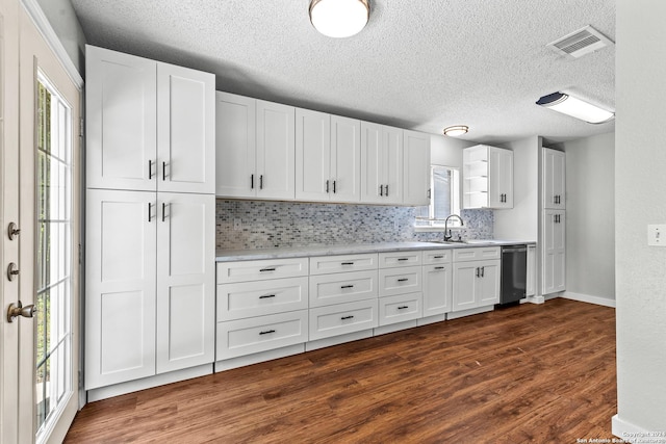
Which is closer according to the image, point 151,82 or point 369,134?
point 151,82

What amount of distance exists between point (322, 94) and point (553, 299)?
4.67m

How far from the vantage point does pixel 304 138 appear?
129 inches

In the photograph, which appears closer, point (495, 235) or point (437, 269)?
point (437, 269)

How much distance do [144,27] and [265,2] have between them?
87 centimetres

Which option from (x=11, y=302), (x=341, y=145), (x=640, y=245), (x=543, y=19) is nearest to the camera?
(x=11, y=302)

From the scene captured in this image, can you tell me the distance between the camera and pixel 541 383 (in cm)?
240

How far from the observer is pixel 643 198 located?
67.2 inches

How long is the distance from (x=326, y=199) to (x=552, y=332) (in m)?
2.82

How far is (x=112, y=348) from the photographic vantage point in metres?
2.14

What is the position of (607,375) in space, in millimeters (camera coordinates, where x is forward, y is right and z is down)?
(2506, 2077, 1167)

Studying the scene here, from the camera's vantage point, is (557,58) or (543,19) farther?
(557,58)

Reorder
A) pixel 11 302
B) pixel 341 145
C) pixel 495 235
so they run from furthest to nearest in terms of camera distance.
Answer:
pixel 495 235 > pixel 341 145 > pixel 11 302

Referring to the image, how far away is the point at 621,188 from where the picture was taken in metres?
1.79

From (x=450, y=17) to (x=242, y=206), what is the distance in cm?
238

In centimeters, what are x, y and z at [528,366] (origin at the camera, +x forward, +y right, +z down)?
(268, 158, 117)

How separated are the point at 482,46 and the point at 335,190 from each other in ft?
5.88

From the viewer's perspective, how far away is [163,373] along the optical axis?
2.35 metres

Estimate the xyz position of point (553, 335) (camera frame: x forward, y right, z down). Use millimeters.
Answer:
(3463, 2304, 1187)

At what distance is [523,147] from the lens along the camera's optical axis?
5000 mm

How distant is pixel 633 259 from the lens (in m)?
1.74

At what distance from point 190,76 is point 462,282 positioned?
3586 millimetres

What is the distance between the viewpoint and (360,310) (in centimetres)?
323
